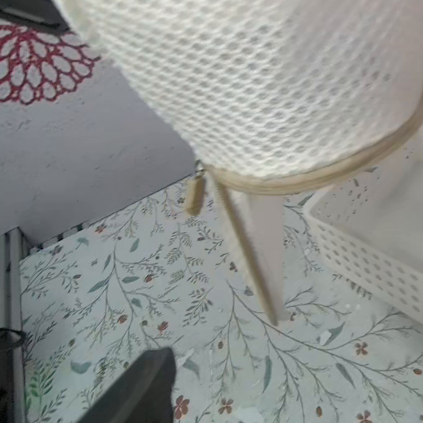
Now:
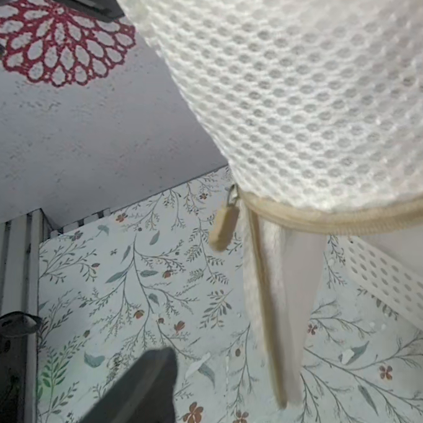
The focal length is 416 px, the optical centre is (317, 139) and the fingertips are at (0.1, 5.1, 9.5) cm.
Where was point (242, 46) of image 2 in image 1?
[182, 56]
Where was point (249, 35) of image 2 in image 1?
[185, 48]
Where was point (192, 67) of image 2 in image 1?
[145, 75]
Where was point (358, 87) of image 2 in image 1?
[276, 82]
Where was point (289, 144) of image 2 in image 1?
[232, 128]
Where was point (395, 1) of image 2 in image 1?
[295, 12]
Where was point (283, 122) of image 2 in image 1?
[224, 111]
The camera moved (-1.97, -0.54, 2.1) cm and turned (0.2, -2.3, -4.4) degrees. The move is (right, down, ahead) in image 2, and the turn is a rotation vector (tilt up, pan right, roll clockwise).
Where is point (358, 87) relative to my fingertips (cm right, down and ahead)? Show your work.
Match in image 1: (276, 82)
Lens distortion: small
Corrected for the turn = (276, 82) rotated by (-0.2, 2.3, 4.4) degrees = (297, 81)
Parallax in x = 297 − 358 = -61 px
Pixels from centre = 297 − 317 = -20 px
Depth = (focal length × move right − pixels from centre × move ahead) ÷ parallax = (416 × (-1.97) − (-20) × 2.1) ÷ (-61) = (-819.52 − (-42)) ÷ (-61) = -777.52 ÷ (-61) = 12.7 cm
Right of the camera = (x − centre x) × depth ÷ focal length = (358 − 317) × 12.7 ÷ 416 = 1.3 cm
Down from the camera = (y − centre y) × depth ÷ focal length = (87 − 139) × 12.7 ÷ 416 = -1.6 cm
Offset = (right, down, depth) − fingertips = (1.3, -1.6, 12.7) − (0.1, 5.1, 9.5) = (1.2, -6.7, 3.2) cm
Between the fingers? no
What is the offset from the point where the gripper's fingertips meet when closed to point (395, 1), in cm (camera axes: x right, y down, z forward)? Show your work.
Match in image 1: (295, 12)
Lens distortion: small
Corrected for the turn = (295, 12) rotated by (-0.2, 2.3, 4.4) degrees = (321, 13)
Parallax in x = 321 − 395 = -74 px
Pixels from centre = 321 − 317 = 4 px
Depth = (focal length × move right − pixels from centre × move ahead) ÷ parallax = (416 × (-1.97) − 4 × 2.1) ÷ (-74) = (-819.52 − 8.4) ÷ (-74) = -827.92 ÷ (-74) = 11.2 cm
Right of the camera ≈ 2.1 cm
Down from the camera ≈ -3.4 cm
Offset = (right, down, depth) − fingertips = (2.1, -3.4, 11.2) − (0.1, 5.1, 9.5) = (2.0, -8.5, 1.7) cm
Between the fingers? no
